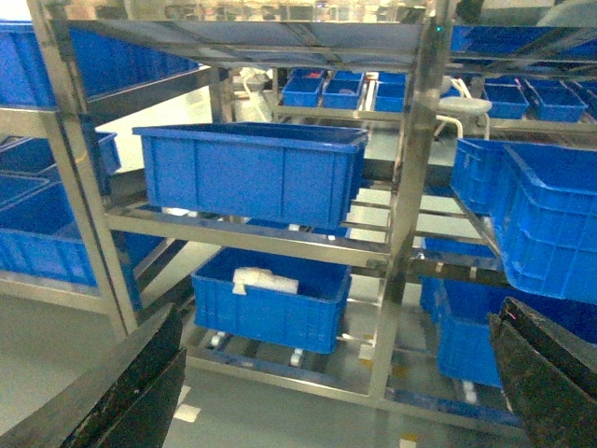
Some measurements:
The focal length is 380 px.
How far into the scene is the large crate at pixel <253, 173>, counting from the camera in centimeters? Answer in JSON.
Answer: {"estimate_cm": 75.7}
How far into the scene is the point at <247, 198>, counting from the camera in centimeters? Answer in JSON.
Answer: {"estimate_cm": 78.1}
How far into the scene is the point at <420, 118>, counting from the camera in centimeters? Answer in JSON.
Answer: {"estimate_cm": 57.1}
How far into the scene is the point at <145, 273>, counting from the camera in centimeters? Answer in JSON.
Answer: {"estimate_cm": 111.5}
